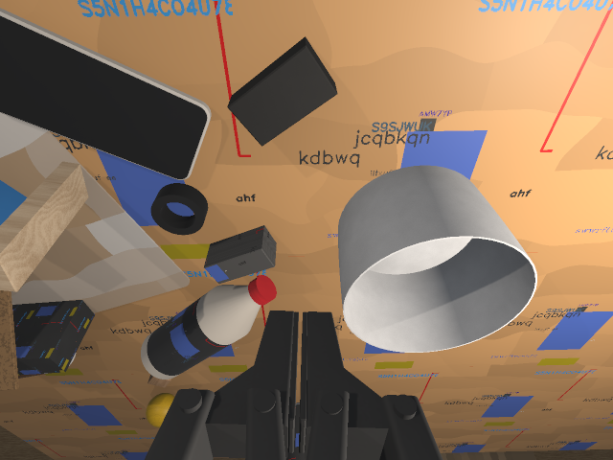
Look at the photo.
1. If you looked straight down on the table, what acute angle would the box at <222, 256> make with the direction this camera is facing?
68 deg.
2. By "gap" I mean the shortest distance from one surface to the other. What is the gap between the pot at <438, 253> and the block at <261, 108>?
94 mm.
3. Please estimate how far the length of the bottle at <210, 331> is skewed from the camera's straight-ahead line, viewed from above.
48 deg.
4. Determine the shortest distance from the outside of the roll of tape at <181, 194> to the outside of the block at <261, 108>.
89 mm.
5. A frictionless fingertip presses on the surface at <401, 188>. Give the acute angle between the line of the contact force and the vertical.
87 deg.
